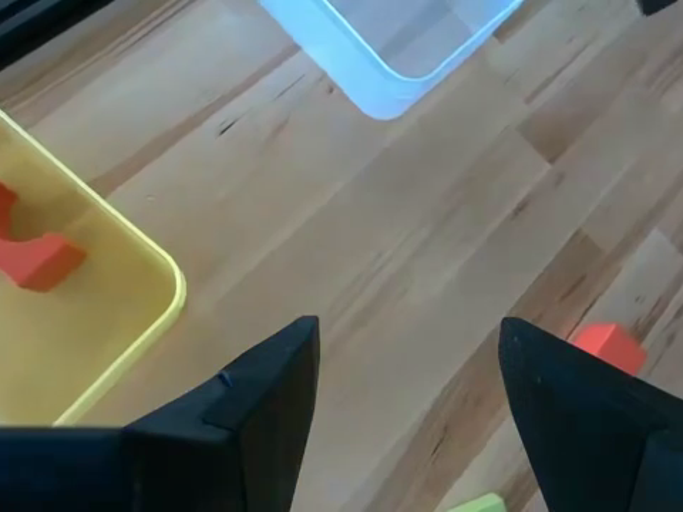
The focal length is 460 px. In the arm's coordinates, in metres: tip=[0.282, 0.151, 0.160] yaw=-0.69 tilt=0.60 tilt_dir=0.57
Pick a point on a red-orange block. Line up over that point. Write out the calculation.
Red-orange block: at (605, 340)
Spot straight below the gripper: (334, 355)
Error right in the picture ≈ 0.169 m
Error up in the picture ≈ 0.009 m
Picture right, in the arm's axes = (cos(yaw), sin(yaw)) = (cos(-0.69), sin(-0.69)) = (0.771, -0.637)
Picture up, in the arm's axes = (-sin(yaw), cos(yaw)) = (0.637, 0.771)
Move = error right × picture right + error up × picture up = 0.169 × (0.771, -0.637) + 0.009 × (0.637, 0.771) = (0.136, -0.101) m
Goal = tip + move = (0.282, 0.151) + (0.136, -0.101) = (0.418, 0.050) m
Length of the move = √(0.136² + (-0.101)²) = 0.169 m
Lined up to begin with (within 0.02 m)? 0.169 ≥ 0.02, so no
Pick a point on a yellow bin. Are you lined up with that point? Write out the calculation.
Yellow bin: at (26, 350)
Spot straight below the gripper: (334, 355)
Error right in the picture ≈ -0.165 m
Error up in the picture ≈ 0.001 m
Picture right, in the arm's axes = (cos(yaw), sin(yaw)) = (cos(-0.69), sin(-0.69)) = (0.771, -0.637)
Picture up, in the arm's axes = (-sin(yaw), cos(yaw)) = (0.637, 0.771)
Move = error right × picture right + error up × picture up = -0.165 × (0.771, -0.637) + 0.001 × (0.637, 0.771) = (-0.127, 0.106) m
Goal = tip + move = (0.282, 0.151) + (-0.127, 0.106) = (0.155, 0.257) m
Length of the move = √((-0.127)² + 0.106²) = 0.165 m
Lined up (within 0.02 m)? 0.165 ≥ 0.02, so no
